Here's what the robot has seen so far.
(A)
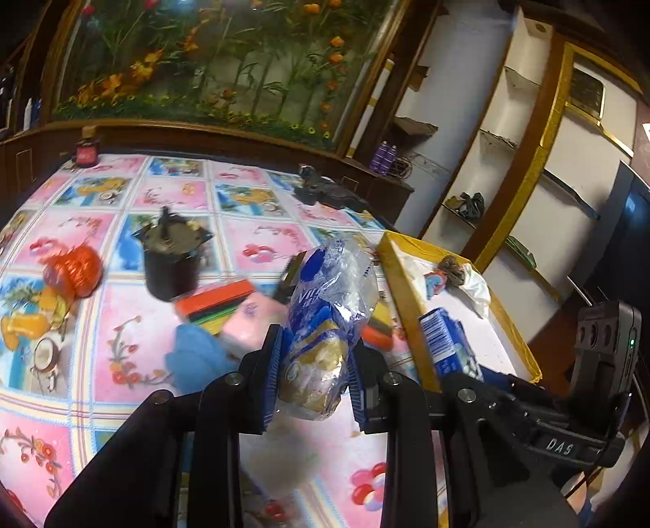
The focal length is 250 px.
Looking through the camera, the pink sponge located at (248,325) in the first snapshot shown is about 17 cm away.
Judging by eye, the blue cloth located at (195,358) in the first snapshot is 13 cm from the camera.
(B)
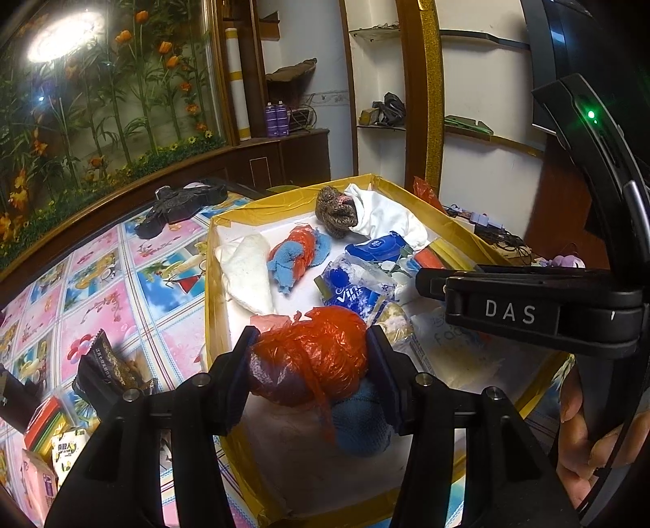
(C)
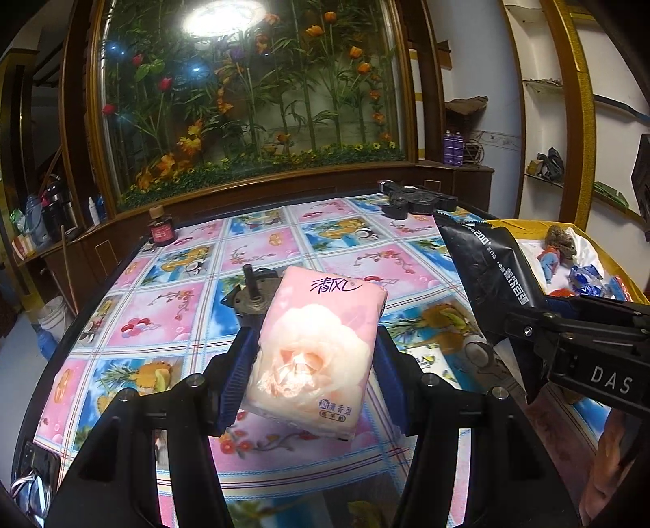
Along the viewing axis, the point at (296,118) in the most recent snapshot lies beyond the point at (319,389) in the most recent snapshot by 109 cm.
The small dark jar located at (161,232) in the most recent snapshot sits 48 cm from the camera.
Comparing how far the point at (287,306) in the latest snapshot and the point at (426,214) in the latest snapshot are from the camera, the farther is the point at (426,214) in the latest snapshot.
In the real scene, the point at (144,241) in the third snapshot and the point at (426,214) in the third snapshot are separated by 67 cm, point to point.
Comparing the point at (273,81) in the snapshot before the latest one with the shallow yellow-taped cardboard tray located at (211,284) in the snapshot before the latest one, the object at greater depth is the point at (273,81) in the snapshot before the latest one.
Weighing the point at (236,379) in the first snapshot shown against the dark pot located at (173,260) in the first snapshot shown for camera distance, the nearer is the point at (236,379) in the first snapshot shown.
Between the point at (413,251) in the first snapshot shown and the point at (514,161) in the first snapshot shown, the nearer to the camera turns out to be the point at (413,251) in the first snapshot shown.
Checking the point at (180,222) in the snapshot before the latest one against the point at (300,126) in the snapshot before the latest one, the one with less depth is the point at (180,222) in the snapshot before the latest one.
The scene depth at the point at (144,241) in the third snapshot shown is 53 cm.
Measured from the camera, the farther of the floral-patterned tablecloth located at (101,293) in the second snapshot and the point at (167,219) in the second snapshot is the point at (167,219) in the second snapshot.
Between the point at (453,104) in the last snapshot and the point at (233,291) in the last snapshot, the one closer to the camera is the point at (233,291) in the last snapshot.
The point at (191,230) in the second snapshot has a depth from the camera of 38 cm.
